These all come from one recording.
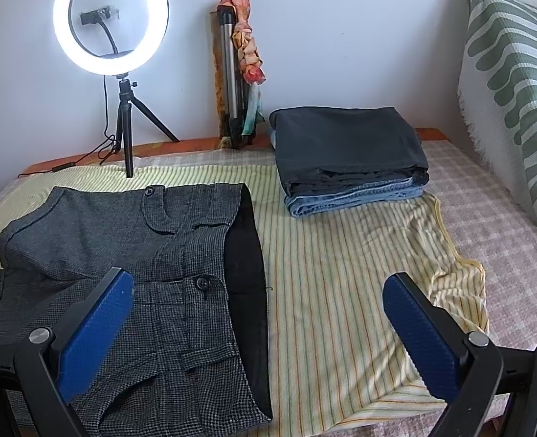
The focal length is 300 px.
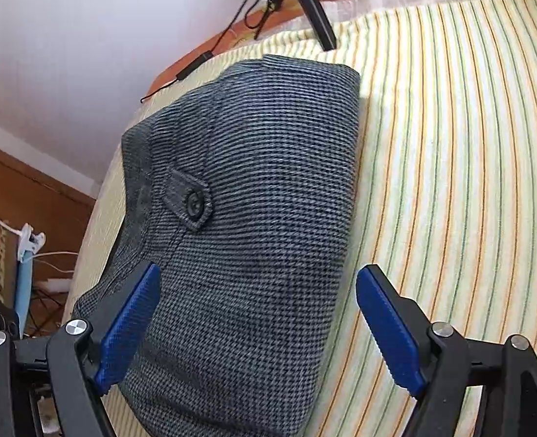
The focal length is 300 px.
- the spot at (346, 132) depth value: 155 millimetres.
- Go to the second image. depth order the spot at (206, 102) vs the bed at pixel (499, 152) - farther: The spot at (206, 102).
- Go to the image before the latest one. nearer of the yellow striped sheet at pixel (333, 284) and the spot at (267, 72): The yellow striped sheet at pixel (333, 284).
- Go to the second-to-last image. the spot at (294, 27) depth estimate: 538 millimetres.
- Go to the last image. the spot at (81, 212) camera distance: 1342 millimetres.
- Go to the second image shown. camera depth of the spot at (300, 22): 258 millimetres.
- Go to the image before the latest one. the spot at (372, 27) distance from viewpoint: 536 millimetres.
